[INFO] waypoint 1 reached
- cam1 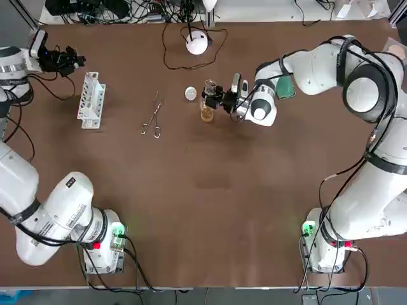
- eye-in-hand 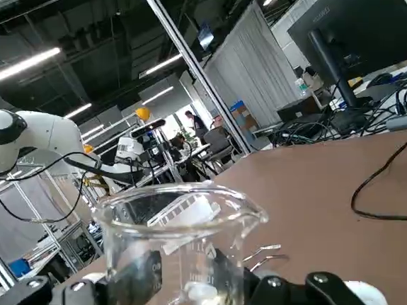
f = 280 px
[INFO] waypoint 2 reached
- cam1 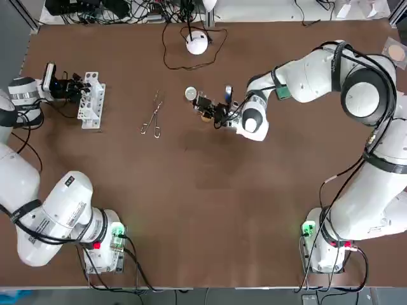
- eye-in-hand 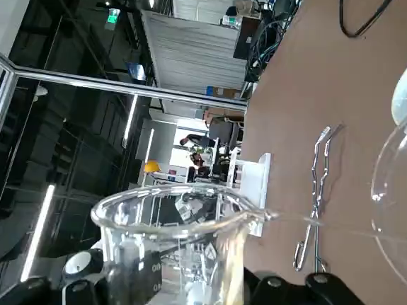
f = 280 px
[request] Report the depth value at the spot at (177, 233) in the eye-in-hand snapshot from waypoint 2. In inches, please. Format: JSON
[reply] {"estimate_in": 4.0}
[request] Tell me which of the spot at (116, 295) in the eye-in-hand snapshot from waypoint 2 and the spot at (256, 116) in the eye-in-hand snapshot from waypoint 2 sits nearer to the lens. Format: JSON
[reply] {"estimate": "spot at (116, 295) in the eye-in-hand snapshot from waypoint 2"}
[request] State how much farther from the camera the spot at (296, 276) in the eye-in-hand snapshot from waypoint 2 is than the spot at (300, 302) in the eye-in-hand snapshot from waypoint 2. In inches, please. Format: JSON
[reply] {"estimate_in": 13.4}
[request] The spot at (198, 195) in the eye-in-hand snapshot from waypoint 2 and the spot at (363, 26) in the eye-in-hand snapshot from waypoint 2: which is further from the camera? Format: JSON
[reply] {"estimate": "spot at (363, 26) in the eye-in-hand snapshot from waypoint 2"}
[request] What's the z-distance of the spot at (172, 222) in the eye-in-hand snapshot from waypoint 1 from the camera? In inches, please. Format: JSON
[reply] {"estimate_in": 6.5}
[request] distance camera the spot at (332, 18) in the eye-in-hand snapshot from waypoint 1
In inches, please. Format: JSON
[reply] {"estimate_in": 36.9}
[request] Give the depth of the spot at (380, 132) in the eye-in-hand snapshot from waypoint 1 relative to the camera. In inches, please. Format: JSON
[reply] {"estimate_in": 27.3}
